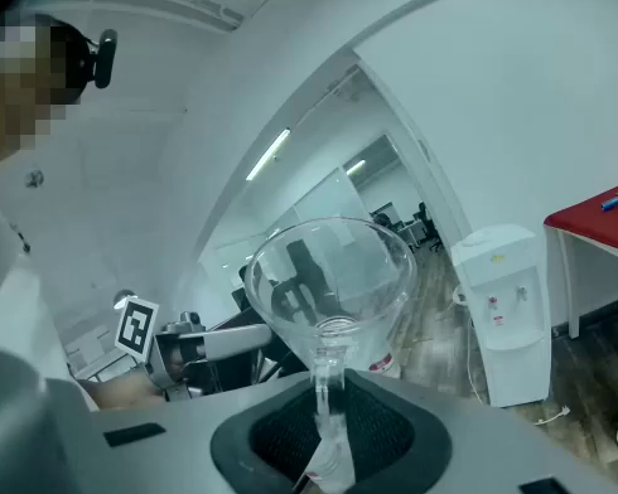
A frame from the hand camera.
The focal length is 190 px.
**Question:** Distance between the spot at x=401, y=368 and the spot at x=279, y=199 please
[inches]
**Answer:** about 143.1 in

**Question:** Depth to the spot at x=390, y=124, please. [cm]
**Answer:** about 257.6 cm

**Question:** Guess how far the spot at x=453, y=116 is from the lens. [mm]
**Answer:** about 724 mm

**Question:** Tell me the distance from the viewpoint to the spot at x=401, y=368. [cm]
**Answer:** about 122.0 cm

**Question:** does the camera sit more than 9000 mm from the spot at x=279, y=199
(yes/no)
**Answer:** no

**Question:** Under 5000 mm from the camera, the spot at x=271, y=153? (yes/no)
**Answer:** yes

